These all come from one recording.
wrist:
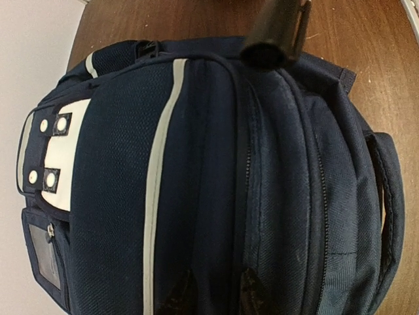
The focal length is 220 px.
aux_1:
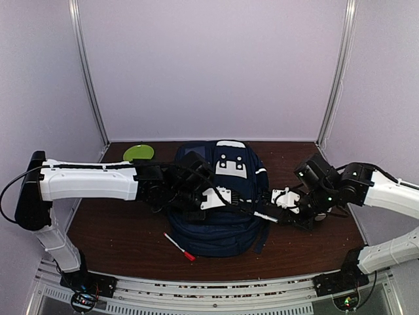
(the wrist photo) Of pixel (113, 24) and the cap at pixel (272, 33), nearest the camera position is the cap at pixel (272, 33).
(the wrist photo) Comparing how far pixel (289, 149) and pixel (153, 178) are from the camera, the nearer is pixel (289, 149).
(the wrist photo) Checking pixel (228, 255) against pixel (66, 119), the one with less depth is pixel (228, 255).
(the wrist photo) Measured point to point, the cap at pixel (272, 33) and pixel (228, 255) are nine centimetres apart.
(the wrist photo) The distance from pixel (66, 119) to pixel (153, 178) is fifteen centimetres.
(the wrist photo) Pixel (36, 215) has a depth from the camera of twenty-one centimetres.
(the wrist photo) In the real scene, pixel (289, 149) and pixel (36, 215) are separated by thirty centimetres, point to point.
